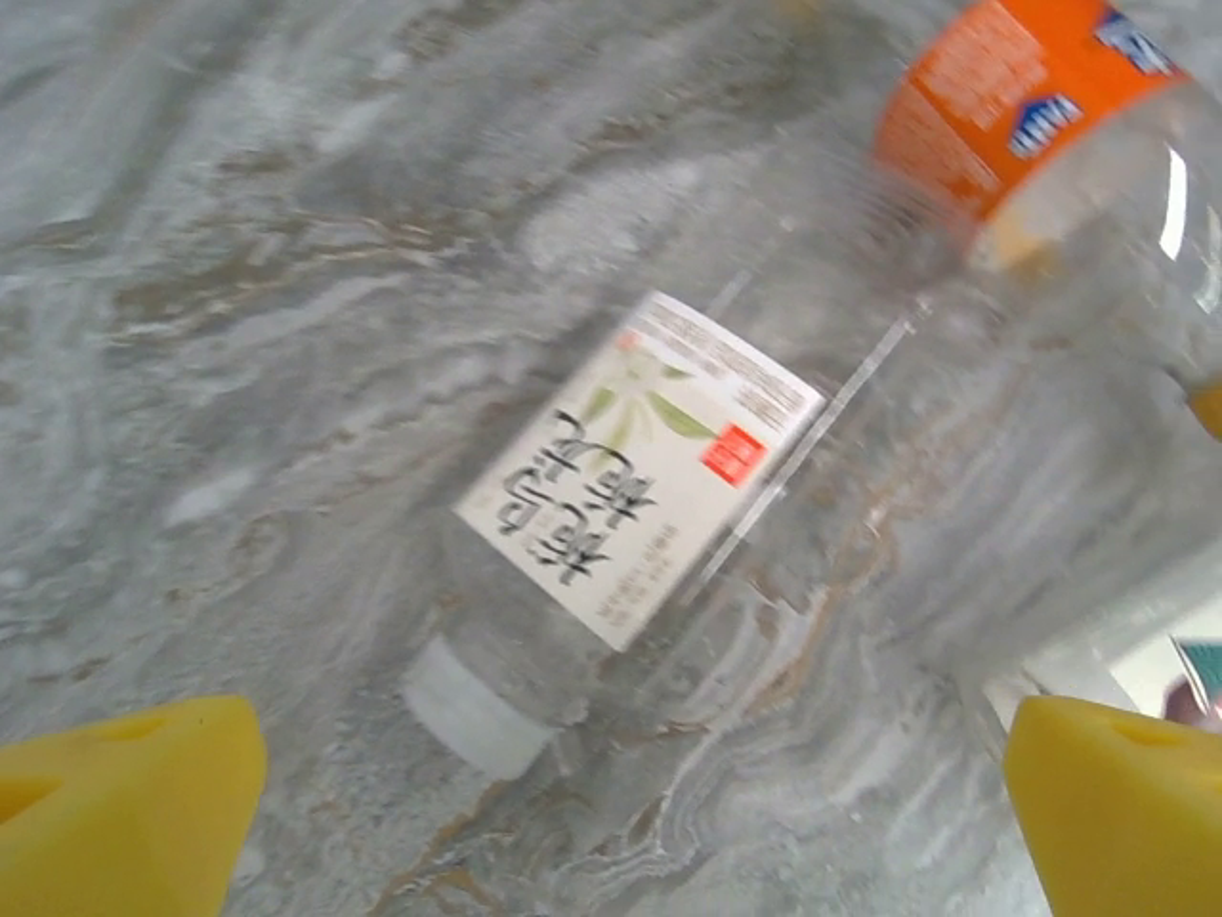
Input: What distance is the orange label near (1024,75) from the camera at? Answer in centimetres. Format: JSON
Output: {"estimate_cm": 19.2}
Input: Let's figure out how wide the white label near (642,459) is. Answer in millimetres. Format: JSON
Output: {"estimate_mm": 79}
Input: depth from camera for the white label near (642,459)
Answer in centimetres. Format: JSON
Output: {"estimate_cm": 18.6}
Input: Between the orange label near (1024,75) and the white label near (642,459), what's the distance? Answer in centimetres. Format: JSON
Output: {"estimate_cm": 14.1}
